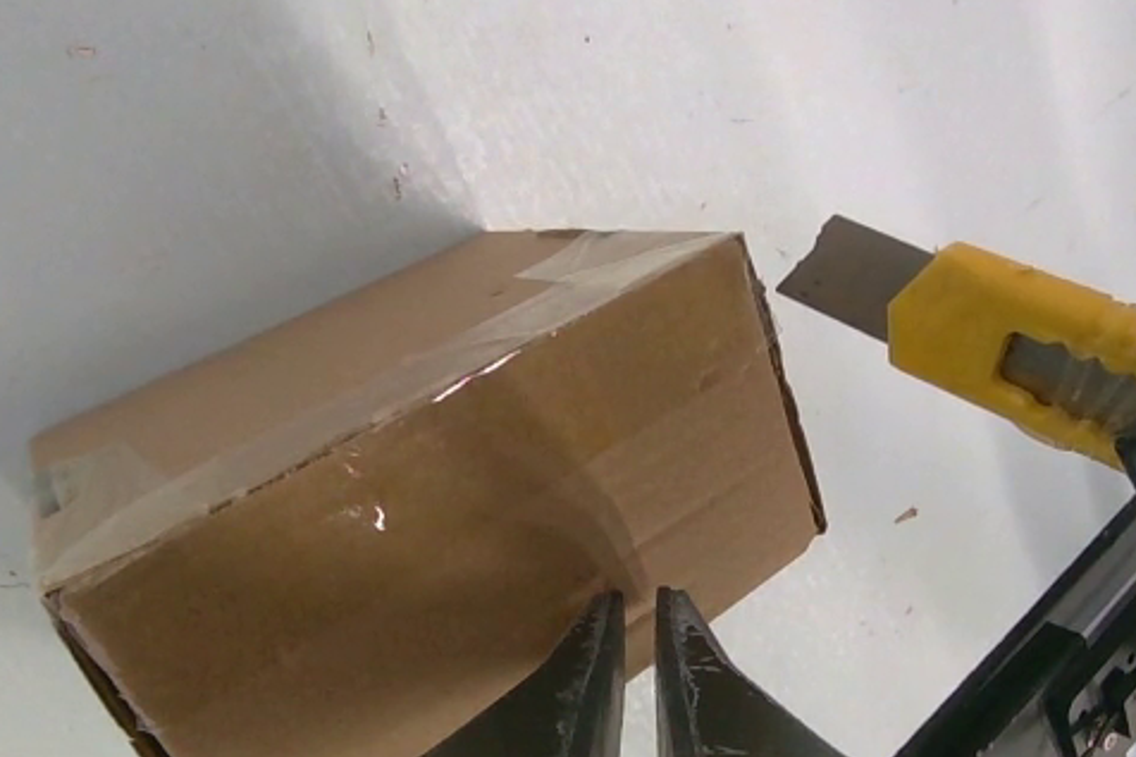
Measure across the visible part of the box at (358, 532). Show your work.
Real size ≈ 11.0 cm
Endpoints: (69, 649), (778, 364)
Size in the image = √((778 − 69)² + (649 − 364)²) = 764 px
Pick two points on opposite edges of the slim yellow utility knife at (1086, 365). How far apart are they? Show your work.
Real size ≈ 2.1 cm
Endpoints: (1059, 445), (1110, 298)
Size in the image = √((1110 − 1059)² + (445 − 298)²) = 156 px
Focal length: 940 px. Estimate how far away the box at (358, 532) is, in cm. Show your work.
Depth = focal length × real size ÷ size in the image = 940 × 11.0 ÷ 764 = 13.5 cm
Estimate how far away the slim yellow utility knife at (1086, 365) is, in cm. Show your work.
Depth = focal length × real size ÷ size in the image = 940 × 2.1 ÷ 156 = 12.7 cm
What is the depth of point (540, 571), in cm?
14.3
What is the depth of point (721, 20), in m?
0.254
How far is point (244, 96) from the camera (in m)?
0.195
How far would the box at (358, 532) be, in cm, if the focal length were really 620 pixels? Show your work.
Depth = focal length × real size ÷ size in the image = 620 × 11.0 ÷ 764 = 8.9 cm
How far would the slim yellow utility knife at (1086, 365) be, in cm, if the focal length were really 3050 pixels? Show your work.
Depth = focal length × real size ÷ size in the image = 3050 × 2.1 ÷ 156 = 41.1 cm
